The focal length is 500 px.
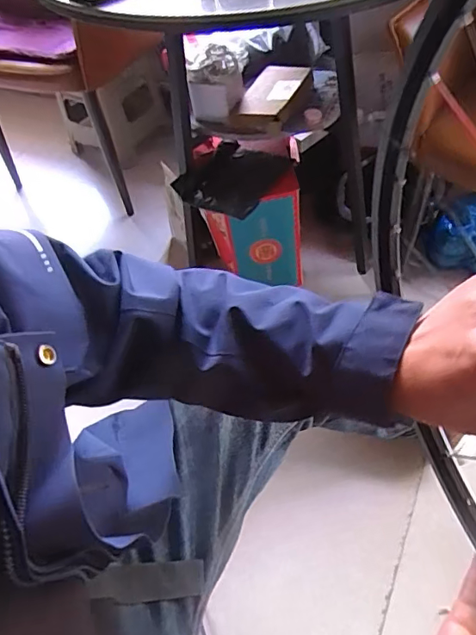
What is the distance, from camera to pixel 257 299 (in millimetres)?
371

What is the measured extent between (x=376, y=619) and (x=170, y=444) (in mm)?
506

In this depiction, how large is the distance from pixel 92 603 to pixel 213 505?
0.528ft

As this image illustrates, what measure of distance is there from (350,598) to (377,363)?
0.677 meters

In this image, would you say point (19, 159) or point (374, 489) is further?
point (19, 159)

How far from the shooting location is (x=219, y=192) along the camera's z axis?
3.421 ft

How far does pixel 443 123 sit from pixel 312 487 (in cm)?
69.8

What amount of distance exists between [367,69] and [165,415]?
0.938 meters

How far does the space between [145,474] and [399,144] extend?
39.4 centimetres

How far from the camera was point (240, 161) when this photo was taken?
1.086 m

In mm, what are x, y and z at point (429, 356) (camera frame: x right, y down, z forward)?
(109, 22, 278)

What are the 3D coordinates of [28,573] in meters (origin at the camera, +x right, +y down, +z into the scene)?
(-0.098, 0.120, 0.251)

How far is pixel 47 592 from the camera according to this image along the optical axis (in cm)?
42.8

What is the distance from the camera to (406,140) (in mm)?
364

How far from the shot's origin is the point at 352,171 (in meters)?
1.219

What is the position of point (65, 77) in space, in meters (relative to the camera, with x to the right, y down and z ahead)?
(-0.413, -0.578, 1.202)

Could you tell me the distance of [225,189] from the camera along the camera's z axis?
1048 mm

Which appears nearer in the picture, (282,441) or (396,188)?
(396,188)

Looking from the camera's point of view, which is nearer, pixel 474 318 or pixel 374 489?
pixel 474 318

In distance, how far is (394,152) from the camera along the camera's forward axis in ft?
1.240

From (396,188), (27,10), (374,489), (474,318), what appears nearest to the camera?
(474,318)

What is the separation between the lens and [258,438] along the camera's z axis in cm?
59.9

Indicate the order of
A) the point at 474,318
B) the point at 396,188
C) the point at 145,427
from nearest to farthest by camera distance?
the point at 474,318
the point at 396,188
the point at 145,427
